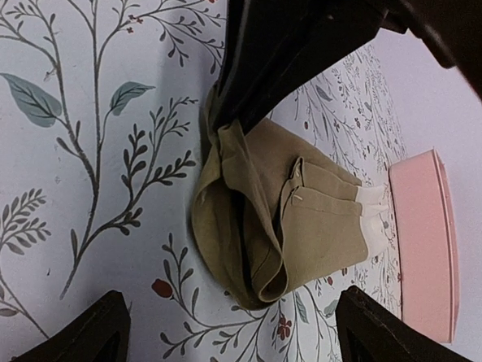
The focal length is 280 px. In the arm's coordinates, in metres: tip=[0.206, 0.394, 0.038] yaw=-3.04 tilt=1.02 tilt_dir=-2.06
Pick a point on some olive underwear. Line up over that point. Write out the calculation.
Olive underwear: pixel (301, 207)
Spot straight below the gripper: (185, 297)
Error right in the image: about 0.087 m
Error up in the image: about 0.050 m
Image right, in the arm's axes = (cos(yaw), sin(yaw)) = (cos(-3.04), sin(-3.04)) = (-0.995, -0.101)
Image up, in the arm's axes = (-sin(yaw), cos(yaw)) = (0.101, -0.995)
Move = error right * image right + error up * image up = 0.087 * (-0.995, -0.101) + 0.050 * (0.101, -0.995) = (-0.082, -0.059) m
New position = tip + move = (0.206, 0.394) + (-0.082, -0.059) = (0.124, 0.335) m
Length of the move = sqrt((-0.082)^2 + (-0.059)^2) = 0.101 m
Lined up already (within 0.02 m)? 0.101 >= 0.02, so no
